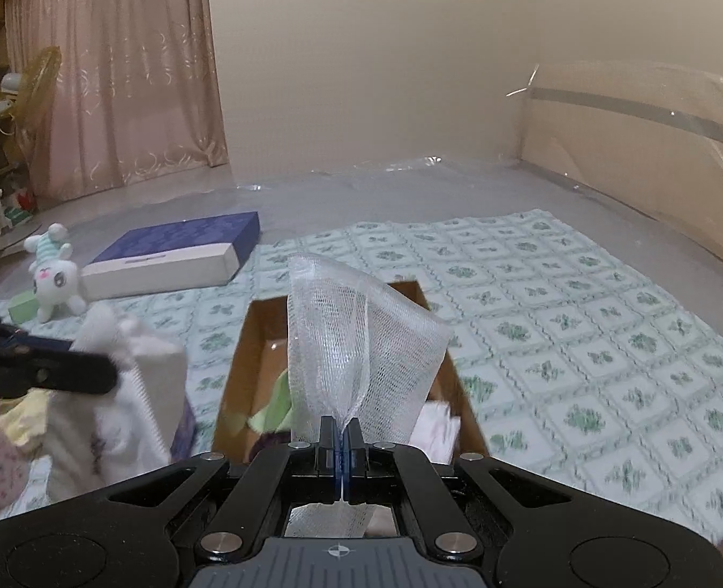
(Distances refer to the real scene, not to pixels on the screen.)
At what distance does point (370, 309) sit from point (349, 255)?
0.595 metres

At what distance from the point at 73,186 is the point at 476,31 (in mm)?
2335

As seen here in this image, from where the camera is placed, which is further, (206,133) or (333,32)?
(206,133)

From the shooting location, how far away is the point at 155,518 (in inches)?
2.27

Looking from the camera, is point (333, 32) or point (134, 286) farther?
point (333, 32)

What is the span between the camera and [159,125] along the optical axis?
1.939 m

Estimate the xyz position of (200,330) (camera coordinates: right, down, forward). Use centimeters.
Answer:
(-24.3, 5.2, 57.1)

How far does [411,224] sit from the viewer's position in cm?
89.5

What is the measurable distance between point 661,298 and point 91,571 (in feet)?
2.630

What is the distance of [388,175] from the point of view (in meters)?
1.359

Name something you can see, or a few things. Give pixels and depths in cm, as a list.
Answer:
- cardboard box (232,384): 37.7 cm

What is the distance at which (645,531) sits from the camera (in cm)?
5.0

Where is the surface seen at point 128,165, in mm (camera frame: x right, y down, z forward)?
(-1333, -782, 1969)

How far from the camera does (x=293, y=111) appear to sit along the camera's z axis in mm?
1394

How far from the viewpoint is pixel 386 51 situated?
1355 mm

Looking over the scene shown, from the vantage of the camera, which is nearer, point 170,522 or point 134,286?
point 170,522

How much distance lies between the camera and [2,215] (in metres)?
1.370

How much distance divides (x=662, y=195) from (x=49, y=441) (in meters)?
1.340
